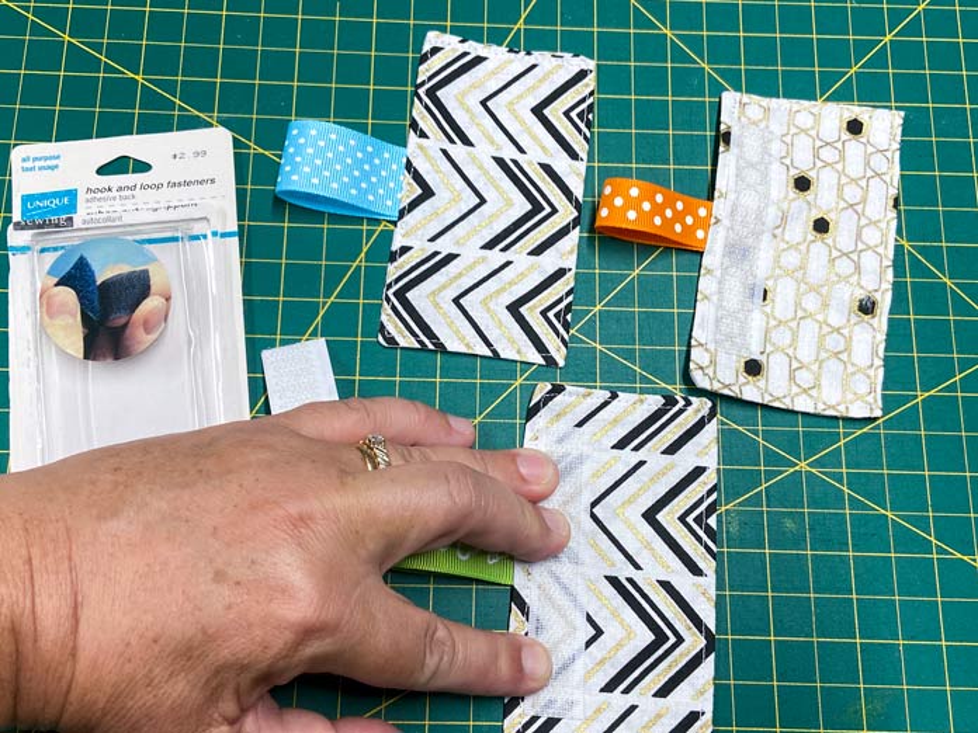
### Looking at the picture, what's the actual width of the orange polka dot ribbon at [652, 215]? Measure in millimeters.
18mm

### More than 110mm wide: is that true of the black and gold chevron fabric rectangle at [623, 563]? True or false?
false

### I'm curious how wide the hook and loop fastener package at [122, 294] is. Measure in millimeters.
71mm

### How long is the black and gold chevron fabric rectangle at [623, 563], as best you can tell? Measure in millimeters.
97mm

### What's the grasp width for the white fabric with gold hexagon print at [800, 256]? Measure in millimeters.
57mm

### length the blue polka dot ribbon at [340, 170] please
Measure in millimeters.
38mm

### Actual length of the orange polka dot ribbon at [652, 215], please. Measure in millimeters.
35mm

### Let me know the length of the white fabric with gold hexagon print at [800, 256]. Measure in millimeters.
94mm

